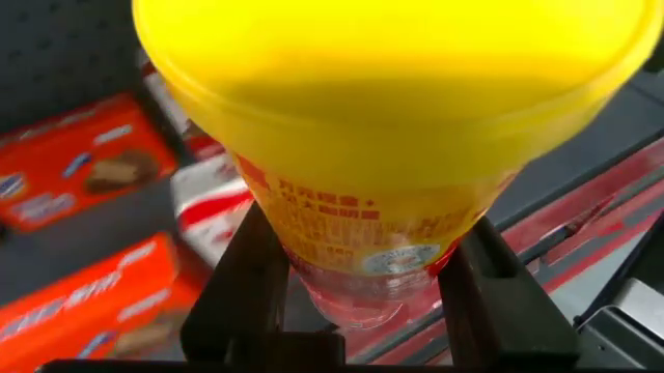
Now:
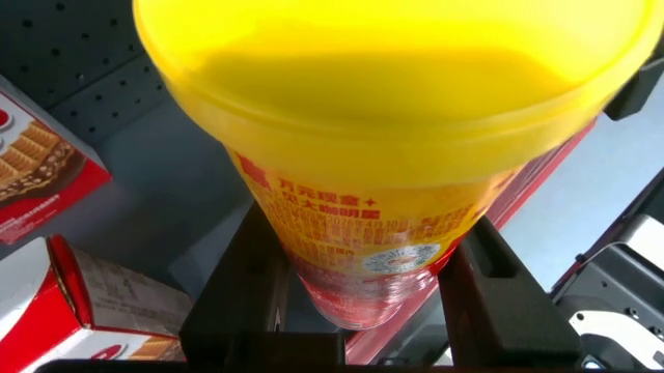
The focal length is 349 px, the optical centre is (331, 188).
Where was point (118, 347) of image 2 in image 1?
hidden
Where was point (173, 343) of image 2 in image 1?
hidden
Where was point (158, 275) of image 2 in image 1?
hidden
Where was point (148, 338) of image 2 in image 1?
hidden
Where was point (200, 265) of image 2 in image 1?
hidden
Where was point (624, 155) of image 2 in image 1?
out of view
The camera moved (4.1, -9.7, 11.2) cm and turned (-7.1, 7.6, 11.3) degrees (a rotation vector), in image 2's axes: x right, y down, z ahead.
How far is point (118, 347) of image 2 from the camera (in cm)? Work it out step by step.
Match in image 1: hidden, so can't triangulate
Estimated depth: about 15.7 cm
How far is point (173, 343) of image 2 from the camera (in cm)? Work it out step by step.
Match in image 1: hidden, so can't triangulate
Estimated depth: about 19.4 cm
